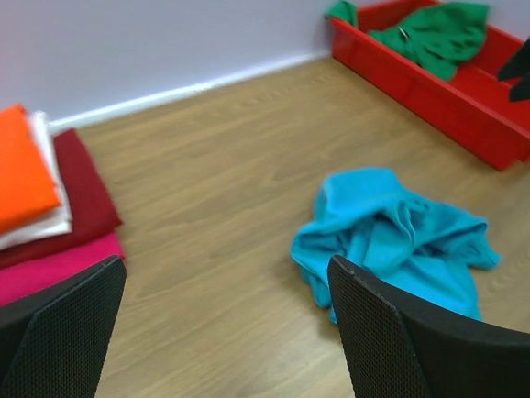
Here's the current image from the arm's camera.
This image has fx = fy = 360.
Query: Please say if the teal cloth @ column 421, row 244 is on the left or right of the tool. Tell me briefly.
Result: Right, I think.
Query: What forward advance puts the fingertips level with the teal cloth @ column 421, row 244 in m? Tell me briefly.
Result: 0.150 meters along the approach axis.
